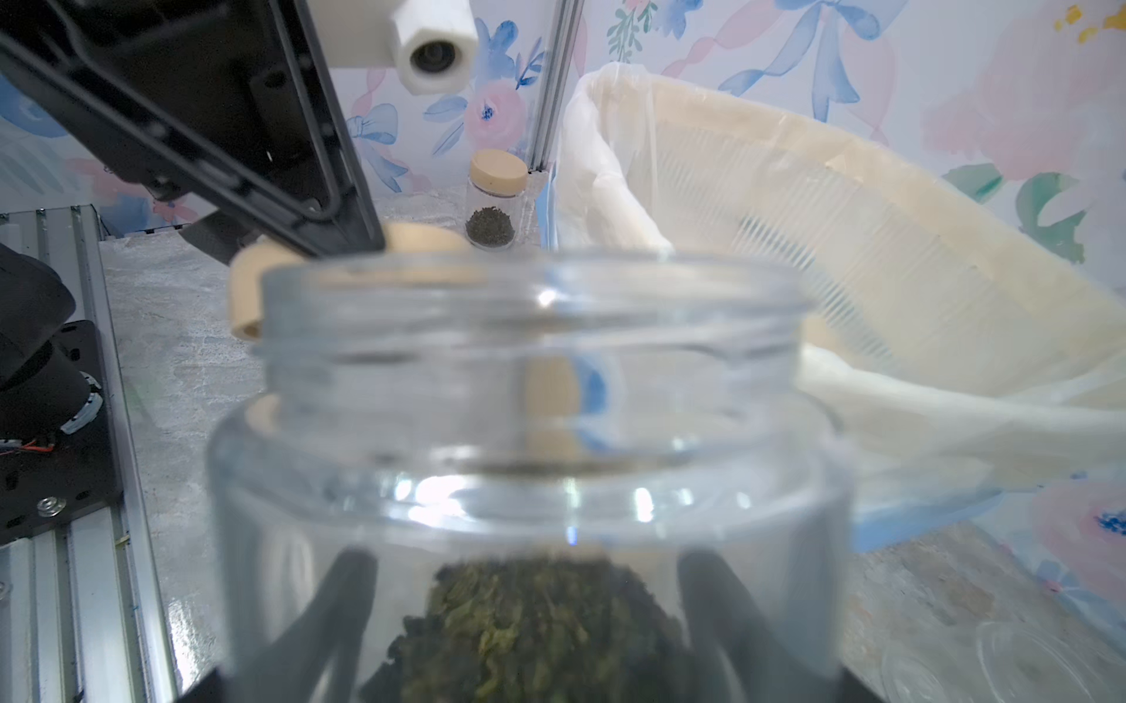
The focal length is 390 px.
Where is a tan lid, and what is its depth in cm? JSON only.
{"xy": [498, 171], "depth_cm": 54.2}
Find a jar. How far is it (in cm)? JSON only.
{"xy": [639, 577], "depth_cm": 28.1}
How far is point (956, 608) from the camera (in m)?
0.409
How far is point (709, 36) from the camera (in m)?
0.568
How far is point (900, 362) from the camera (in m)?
0.257
